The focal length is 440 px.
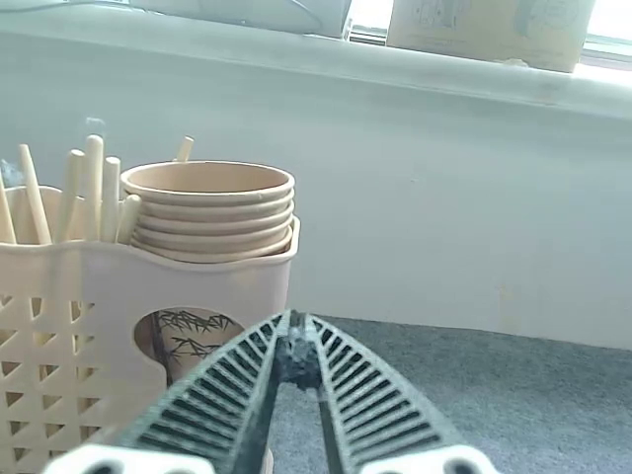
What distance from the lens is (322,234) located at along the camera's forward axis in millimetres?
462

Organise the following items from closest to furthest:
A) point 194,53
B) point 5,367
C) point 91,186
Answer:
point 91,186 < point 5,367 < point 194,53

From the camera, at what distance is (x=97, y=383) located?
0.192 m

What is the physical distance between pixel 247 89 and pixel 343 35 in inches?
4.02

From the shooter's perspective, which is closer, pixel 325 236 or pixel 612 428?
pixel 612 428

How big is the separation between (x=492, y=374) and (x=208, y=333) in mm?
309

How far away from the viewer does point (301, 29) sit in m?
0.383

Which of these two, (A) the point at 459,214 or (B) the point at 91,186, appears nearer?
(B) the point at 91,186

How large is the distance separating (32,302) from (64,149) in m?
0.319

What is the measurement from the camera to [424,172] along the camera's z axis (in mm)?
439

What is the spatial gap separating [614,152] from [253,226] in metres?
0.400

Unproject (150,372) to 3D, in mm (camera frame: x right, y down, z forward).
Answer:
(-75, 58, 192)

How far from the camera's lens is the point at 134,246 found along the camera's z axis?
0.174m

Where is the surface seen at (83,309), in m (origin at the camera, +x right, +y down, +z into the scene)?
(-0.098, 0.029, 0.180)

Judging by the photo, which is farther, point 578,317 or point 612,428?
point 578,317

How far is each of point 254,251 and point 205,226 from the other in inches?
0.86

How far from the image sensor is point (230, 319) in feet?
0.607

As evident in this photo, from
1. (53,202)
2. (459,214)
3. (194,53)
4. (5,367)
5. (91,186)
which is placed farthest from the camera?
(459,214)

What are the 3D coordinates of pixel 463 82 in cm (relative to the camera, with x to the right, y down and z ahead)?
(12.1, -13.7, 39.6)

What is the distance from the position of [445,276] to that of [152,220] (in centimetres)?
36.2

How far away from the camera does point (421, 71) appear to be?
39.4cm

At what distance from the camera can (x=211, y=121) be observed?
1.417 ft

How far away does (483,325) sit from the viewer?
1.599ft
